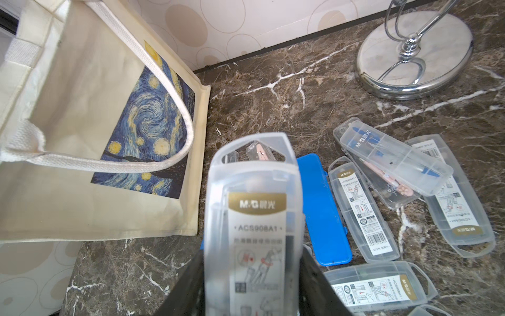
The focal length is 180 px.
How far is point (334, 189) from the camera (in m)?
0.279
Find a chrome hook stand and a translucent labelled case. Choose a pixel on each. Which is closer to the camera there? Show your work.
Chrome hook stand: at (405, 67), depth ≈ 27.5 cm
Translucent labelled case: at (416, 169), depth ≈ 22.3 cm
Comparison: 22.3 < 27.5
Closer to the camera: translucent labelled case
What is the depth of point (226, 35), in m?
0.460
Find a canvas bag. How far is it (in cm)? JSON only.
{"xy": [81, 49], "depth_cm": 18.5}
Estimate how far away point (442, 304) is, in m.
0.208
